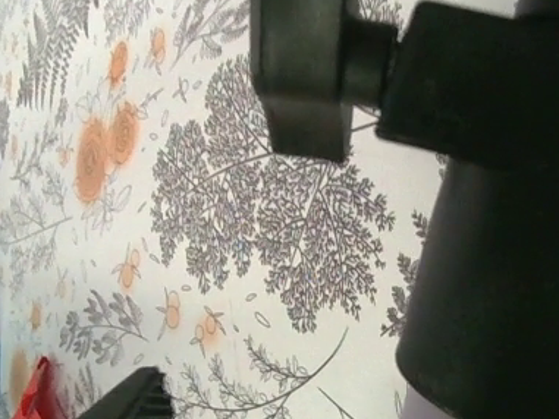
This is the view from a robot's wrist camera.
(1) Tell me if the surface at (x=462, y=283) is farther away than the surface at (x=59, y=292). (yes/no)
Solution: no
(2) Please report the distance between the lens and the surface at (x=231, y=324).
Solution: 226 millimeters
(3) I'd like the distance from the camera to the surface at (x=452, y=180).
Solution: 68 millimeters
